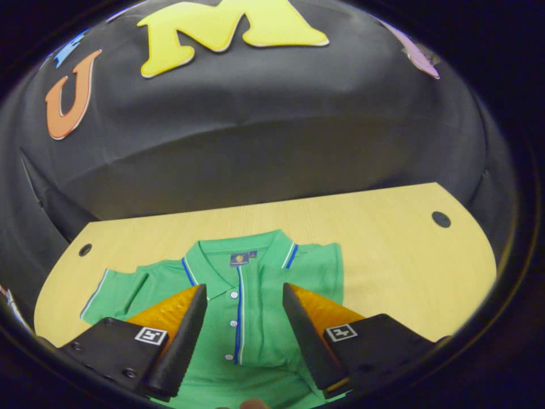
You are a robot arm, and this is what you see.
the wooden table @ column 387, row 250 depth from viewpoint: 9 inches
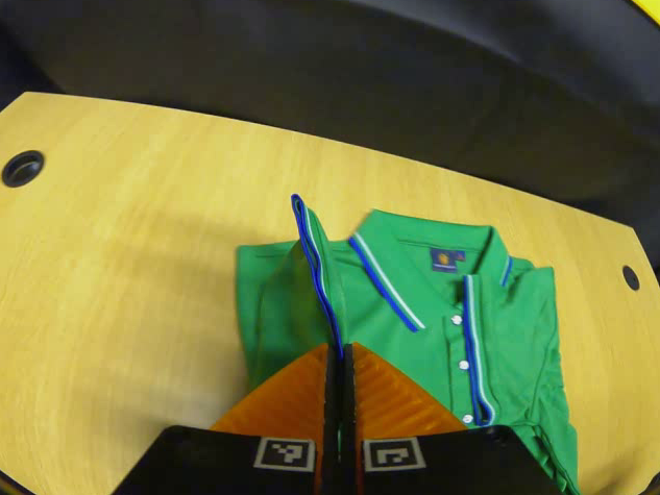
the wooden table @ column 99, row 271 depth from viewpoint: 8 inches
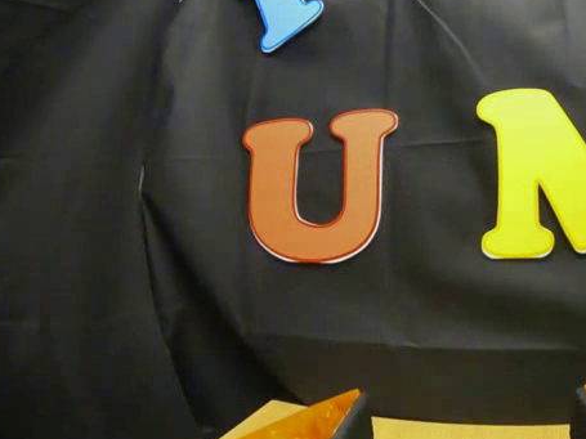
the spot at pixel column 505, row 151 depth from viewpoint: 21 inches
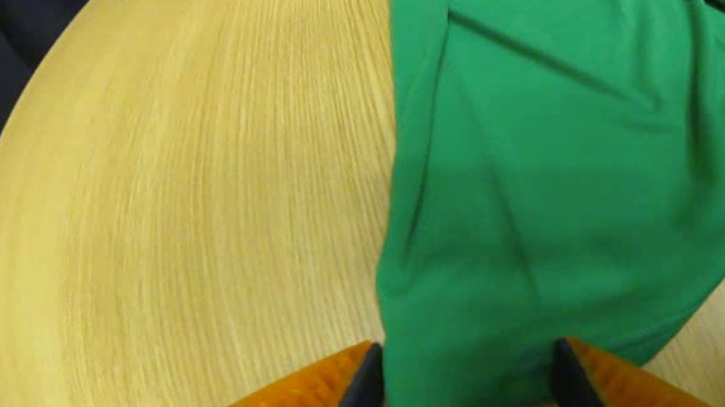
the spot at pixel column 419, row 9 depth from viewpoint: 9 inches
